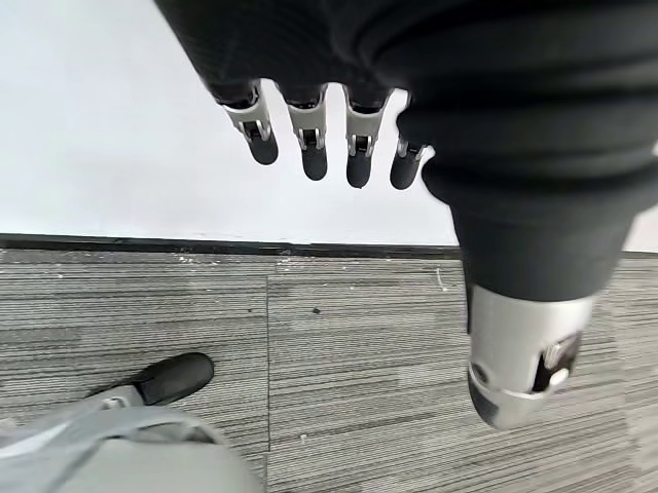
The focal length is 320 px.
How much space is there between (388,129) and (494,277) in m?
0.221

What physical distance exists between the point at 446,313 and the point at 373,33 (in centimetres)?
70.1

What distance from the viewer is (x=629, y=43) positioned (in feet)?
0.118

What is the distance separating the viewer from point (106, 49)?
0.158 meters

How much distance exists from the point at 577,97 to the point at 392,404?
2.195 ft

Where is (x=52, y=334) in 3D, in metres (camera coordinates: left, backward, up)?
(0.422, -0.481, -0.104)

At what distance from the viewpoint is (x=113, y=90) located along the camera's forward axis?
184 millimetres

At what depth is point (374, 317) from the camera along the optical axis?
2.119 feet

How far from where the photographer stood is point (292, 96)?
0.377 ft

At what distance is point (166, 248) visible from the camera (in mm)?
541

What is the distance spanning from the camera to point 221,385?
546mm

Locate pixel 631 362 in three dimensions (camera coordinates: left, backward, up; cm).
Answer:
(-78.6, -85.7, -26.0)

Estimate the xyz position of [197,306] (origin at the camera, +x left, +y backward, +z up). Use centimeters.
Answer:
(23.4, -54.7, -7.1)

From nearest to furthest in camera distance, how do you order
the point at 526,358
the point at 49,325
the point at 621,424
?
1. the point at 526,358
2. the point at 49,325
3. the point at 621,424

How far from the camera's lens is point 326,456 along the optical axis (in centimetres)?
58.5

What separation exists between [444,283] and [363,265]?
0.639ft

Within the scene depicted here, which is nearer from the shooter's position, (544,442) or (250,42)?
(250,42)

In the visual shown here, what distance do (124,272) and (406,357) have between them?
532mm

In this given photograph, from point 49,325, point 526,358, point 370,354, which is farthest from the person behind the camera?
point 370,354

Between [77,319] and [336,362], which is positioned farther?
[336,362]

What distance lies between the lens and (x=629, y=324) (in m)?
0.875

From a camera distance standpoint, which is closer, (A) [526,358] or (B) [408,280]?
(A) [526,358]

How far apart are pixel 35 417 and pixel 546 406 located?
3.172 ft
